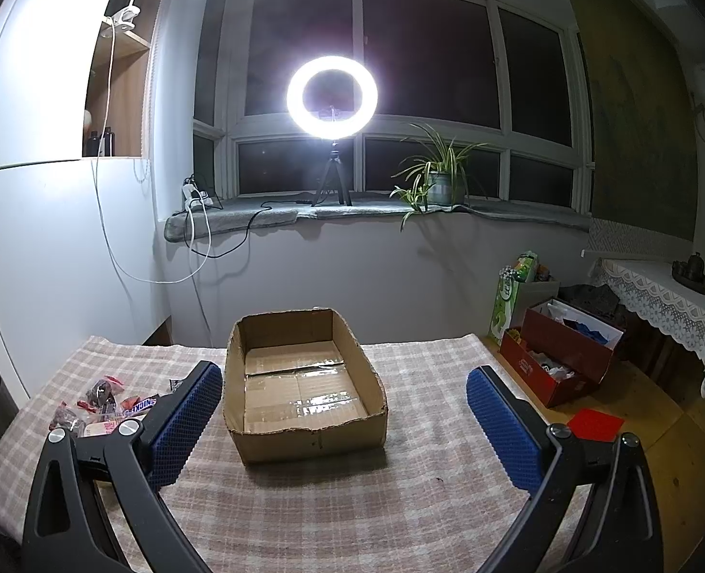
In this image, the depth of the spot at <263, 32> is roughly 113.0 centimetres.
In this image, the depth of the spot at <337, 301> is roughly 87.7 centimetres.
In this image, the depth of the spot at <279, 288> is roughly 85.0 centimetres.
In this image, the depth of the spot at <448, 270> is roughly 87.8 centimetres.
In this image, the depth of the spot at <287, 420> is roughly 32.7 centimetres.
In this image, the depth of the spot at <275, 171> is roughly 144.8 centimetres.
